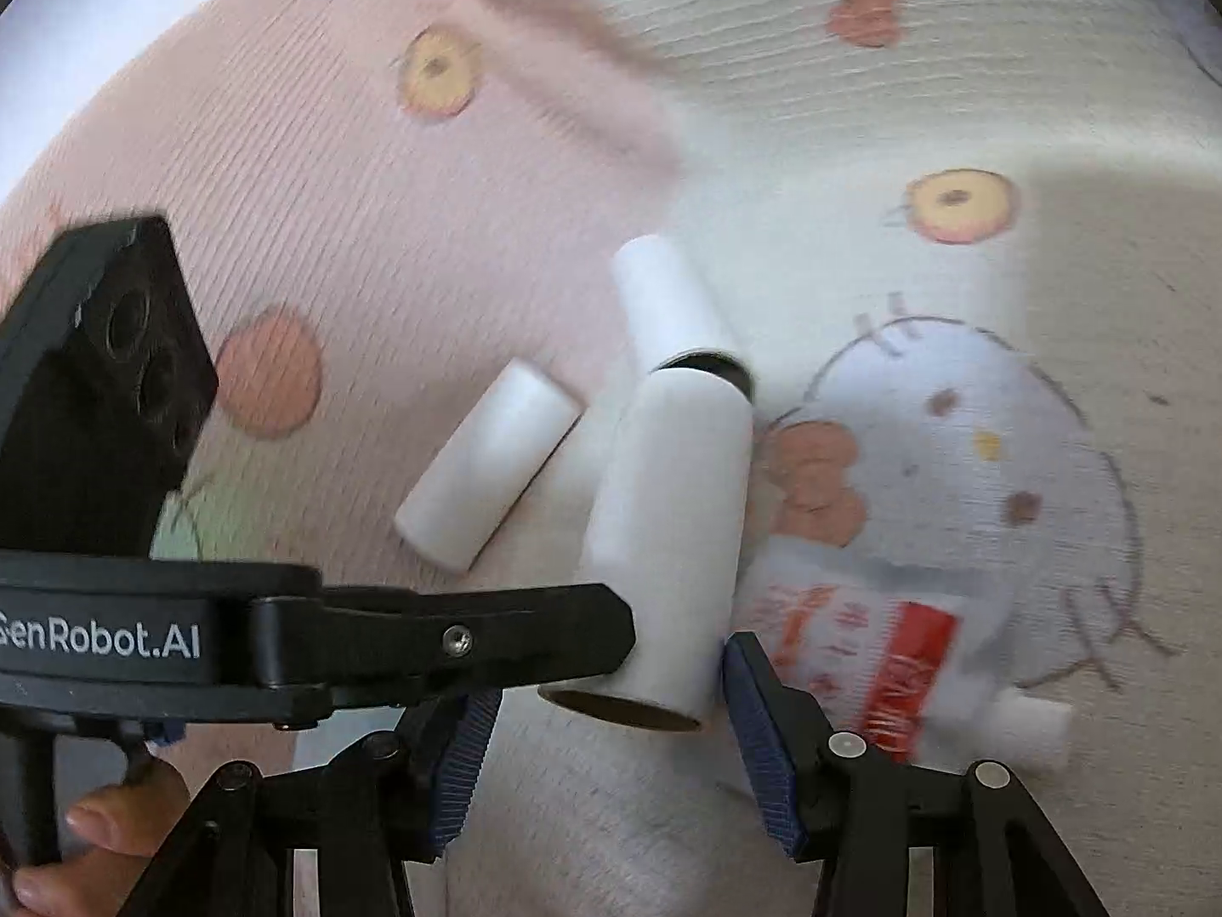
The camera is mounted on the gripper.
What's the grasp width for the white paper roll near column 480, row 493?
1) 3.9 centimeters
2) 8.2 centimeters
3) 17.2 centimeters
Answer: 1) 3.9 centimeters
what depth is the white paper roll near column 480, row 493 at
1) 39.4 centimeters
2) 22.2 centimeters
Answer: 2) 22.2 centimeters
